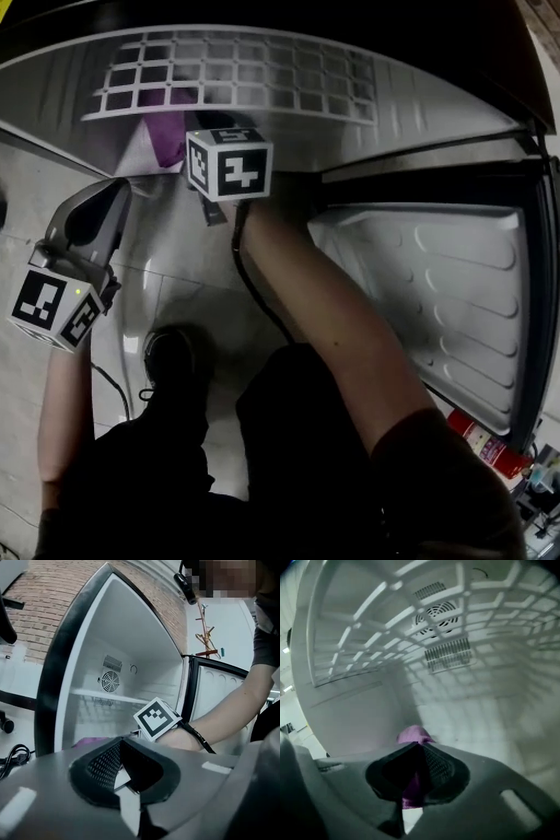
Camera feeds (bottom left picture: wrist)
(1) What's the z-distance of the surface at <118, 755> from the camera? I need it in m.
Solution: 0.096 m
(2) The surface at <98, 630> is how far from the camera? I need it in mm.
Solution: 221 mm
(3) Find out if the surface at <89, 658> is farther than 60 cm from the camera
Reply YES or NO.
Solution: NO
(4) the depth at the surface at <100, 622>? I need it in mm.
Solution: 185 mm
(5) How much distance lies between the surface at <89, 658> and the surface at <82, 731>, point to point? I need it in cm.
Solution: 26.8 cm
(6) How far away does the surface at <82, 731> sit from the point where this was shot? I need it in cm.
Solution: 28.9 cm
